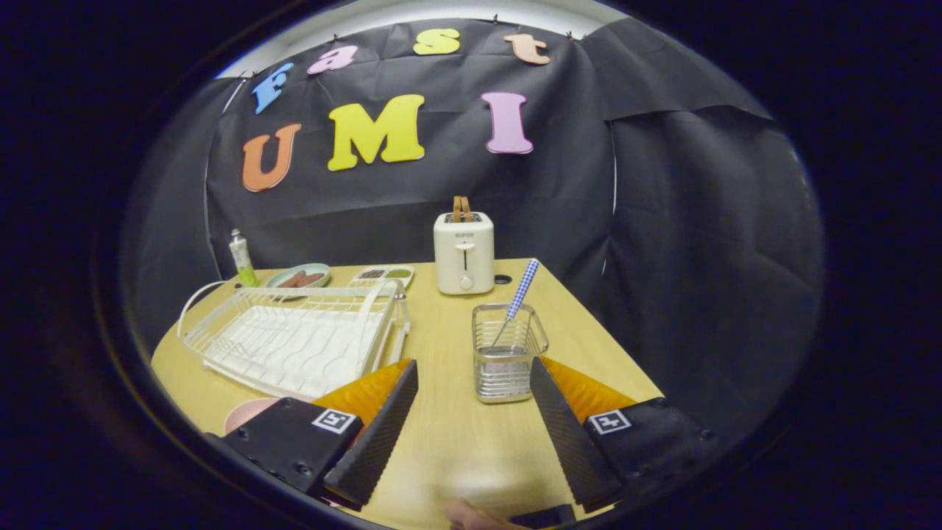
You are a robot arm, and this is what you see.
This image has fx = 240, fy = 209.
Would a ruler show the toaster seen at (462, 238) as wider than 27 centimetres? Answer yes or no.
no
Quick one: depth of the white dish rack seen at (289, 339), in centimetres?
29.4 centimetres
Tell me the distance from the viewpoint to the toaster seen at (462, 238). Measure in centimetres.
46.0 centimetres
